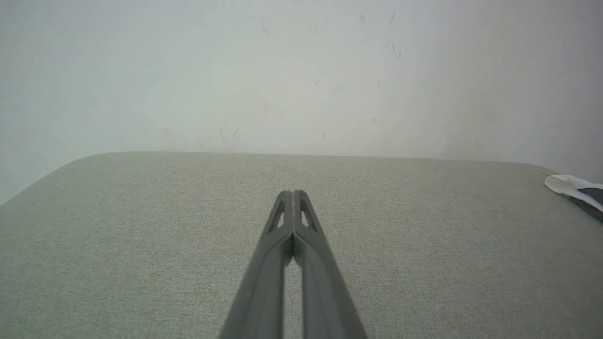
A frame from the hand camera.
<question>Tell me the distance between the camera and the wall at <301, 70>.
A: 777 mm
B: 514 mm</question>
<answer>B: 514 mm</answer>
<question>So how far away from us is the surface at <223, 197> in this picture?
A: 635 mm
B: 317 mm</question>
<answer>B: 317 mm</answer>
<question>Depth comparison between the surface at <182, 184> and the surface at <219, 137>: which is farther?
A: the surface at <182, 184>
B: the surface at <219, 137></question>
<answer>B: the surface at <219, 137></answer>
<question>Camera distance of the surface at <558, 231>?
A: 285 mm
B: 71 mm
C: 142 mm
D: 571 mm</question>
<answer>A: 285 mm</answer>
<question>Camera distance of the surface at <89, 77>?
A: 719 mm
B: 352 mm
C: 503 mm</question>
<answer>C: 503 mm</answer>
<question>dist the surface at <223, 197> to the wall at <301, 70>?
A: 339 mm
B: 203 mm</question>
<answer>A: 339 mm</answer>
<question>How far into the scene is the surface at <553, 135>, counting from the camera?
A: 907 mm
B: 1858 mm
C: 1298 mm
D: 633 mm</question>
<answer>D: 633 mm</answer>
